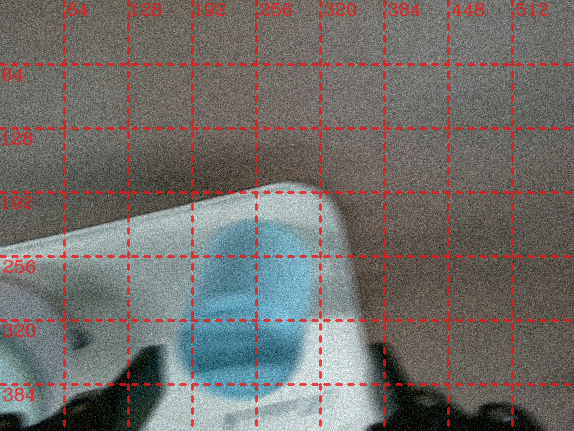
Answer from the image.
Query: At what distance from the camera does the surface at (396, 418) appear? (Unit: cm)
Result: About 9.5 centimeters.
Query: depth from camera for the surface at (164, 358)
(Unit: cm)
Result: About 25.1 centimeters.
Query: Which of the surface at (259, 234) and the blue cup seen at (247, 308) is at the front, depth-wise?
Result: The blue cup seen at (247, 308).
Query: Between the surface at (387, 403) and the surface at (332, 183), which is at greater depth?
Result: The surface at (332, 183).
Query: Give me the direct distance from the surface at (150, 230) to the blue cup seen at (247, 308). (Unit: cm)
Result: About 11.2 centimeters.
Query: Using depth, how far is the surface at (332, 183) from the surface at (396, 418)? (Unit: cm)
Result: About 14.5 centimeters.
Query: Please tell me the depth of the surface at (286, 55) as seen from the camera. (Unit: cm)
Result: About 19.6 centimeters.
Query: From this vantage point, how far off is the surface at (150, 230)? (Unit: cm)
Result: About 22.3 centimeters.
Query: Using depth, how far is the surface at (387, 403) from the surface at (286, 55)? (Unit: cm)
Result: About 17.8 centimeters.
